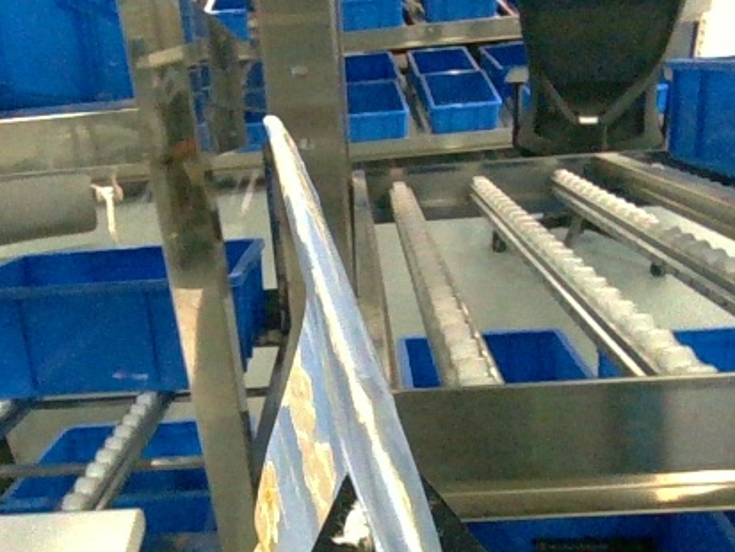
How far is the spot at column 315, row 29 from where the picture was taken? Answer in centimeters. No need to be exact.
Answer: about 47 cm
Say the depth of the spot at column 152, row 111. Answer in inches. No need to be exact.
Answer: about 18 in
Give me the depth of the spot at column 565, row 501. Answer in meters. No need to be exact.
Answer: about 0.49 m
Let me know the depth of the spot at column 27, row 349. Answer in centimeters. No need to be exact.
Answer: about 100 cm
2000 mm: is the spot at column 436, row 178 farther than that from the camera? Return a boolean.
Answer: false
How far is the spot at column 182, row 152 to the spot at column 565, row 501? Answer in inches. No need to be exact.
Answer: about 14 in
